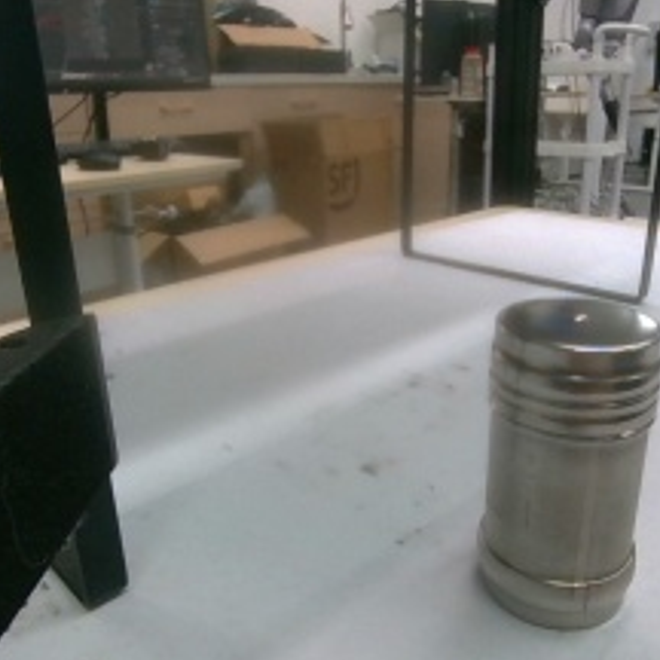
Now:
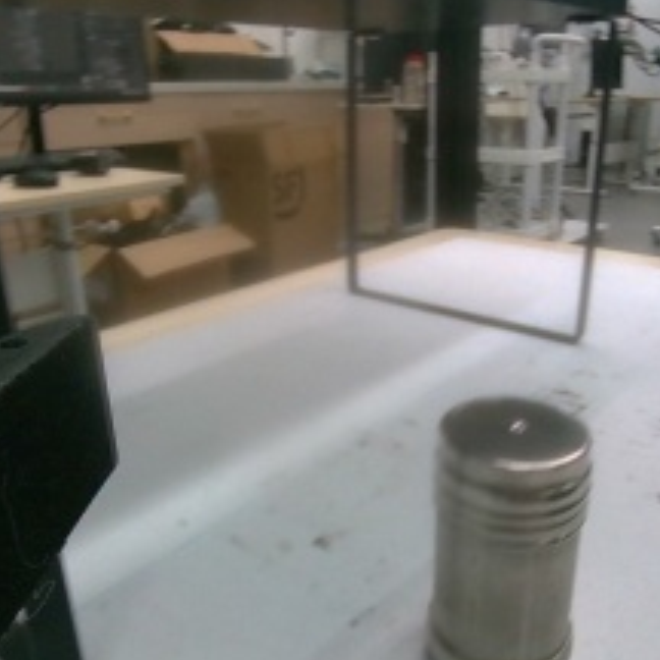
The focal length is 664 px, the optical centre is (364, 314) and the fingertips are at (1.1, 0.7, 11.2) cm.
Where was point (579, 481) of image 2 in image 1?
[650, 372]
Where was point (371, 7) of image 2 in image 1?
out of view
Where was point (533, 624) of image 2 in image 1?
[594, 533]
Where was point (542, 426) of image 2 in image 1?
[609, 319]
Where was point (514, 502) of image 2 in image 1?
[578, 391]
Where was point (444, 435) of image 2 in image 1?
[502, 331]
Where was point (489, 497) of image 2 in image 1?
[550, 386]
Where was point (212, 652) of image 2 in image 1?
[253, 561]
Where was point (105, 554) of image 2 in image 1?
[150, 472]
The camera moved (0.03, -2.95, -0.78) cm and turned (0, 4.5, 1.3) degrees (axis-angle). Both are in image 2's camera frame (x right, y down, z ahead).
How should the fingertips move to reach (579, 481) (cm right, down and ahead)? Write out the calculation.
Same point in image 1: (650, 372)
Lens distortion: small
With the camera's turn undone = (650, 372) rotated by (0, -4.5, -1.3) degrees = (591, 365)
Parallax in y = 365 - 481 = -116 px
Pixels from centre = 365 - 314 = 51 px
Depth = (focal length * move down - pixels from centre * move ahead) / parallax = (664 * (-2.95) - 51 * (-0.78)) / (-116) = (-1958.8 - (-39.78)) / (-116) = -1919.02 / (-116) = 16.5 cm
Right of the camera = (x - centre x) * depth / focal length = (579 - 364) * 16.5 / 664 = 5.3 cm
Down from the camera = (y - centre y) * depth / focal length = (481 - 314) * 16.5 / 664 = 4.1 cm
From the fingertips = (right, down, depth) - fingertips = (5.3, 4.1, 16.5) - (1.1, 0.7, 11.2) = (4.2, 3.4, 5.3) cm
Is that point where the fingertips would close? no
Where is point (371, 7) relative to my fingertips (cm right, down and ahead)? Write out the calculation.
Same point in image 1: out of view, so can't triangulate
Estimated depth ≈ 32.1 cm
Right of the camera = (x - centre x) * depth / focal length = (371 - 364) * 32.1 / 664 = 0.3 cm
Down from the camera = (y - centre y) * depth / focal length = (7 - 314) * 32.1 / 664 = -14.8 cm
From the fingertips = (right, down, depth) - fingertips = (0.3, -14.8, 32.1) - (1.1, 0.7, 11.2) = (-0.8, -15.5, 20.9) cm
Is that point where the fingertips would close? no
